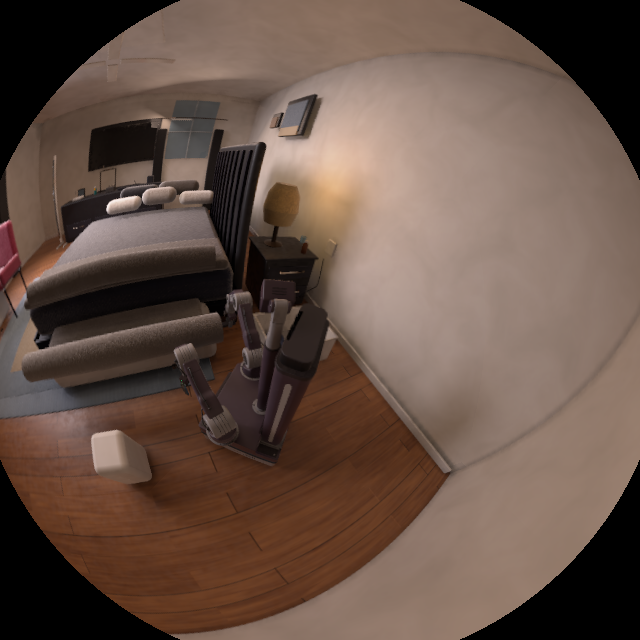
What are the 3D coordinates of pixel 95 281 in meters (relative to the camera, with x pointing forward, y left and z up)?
(0.733, 1.360, 0.233)

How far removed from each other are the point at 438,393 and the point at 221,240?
7.953ft

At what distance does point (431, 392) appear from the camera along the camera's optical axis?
1.292 m

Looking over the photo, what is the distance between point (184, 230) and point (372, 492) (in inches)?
105.35

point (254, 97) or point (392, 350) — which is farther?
point (254, 97)

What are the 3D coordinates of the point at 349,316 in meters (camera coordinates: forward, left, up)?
(1.873, -0.264, 0.031)

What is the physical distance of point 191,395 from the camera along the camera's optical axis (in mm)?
1146

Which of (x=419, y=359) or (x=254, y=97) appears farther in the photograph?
(x=254, y=97)

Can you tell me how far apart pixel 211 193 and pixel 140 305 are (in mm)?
1950

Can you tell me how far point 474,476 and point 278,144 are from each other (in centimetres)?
427.5

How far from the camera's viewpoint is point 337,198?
169.9 cm

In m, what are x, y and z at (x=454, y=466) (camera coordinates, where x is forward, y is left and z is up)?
(1.120, -1.048, -1.142)

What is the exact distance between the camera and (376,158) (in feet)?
4.134

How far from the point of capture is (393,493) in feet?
3.254

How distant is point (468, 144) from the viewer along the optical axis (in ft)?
2.315

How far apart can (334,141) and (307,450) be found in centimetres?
259.4

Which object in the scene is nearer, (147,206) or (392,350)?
(392,350)

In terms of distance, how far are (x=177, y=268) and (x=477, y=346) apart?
1.903 m

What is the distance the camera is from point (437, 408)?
1256 mm

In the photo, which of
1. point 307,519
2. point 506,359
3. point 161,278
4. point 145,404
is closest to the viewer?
point 307,519

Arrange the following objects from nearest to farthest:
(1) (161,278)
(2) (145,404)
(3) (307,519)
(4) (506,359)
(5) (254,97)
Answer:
(3) (307,519) < (4) (506,359) < (2) (145,404) < (1) (161,278) < (5) (254,97)

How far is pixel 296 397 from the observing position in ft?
1.812

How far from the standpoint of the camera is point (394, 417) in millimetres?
1476
